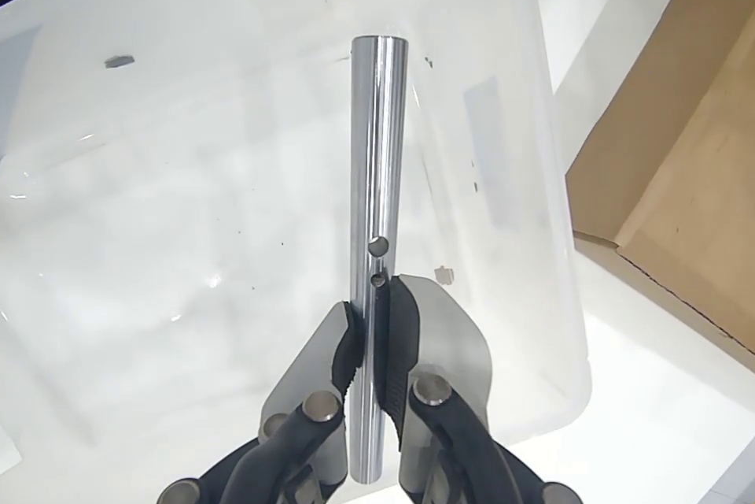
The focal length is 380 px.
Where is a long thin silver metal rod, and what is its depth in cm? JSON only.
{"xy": [377, 58], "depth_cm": 9.7}
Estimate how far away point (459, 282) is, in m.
0.25
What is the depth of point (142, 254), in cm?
21.2
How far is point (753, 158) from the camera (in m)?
0.25
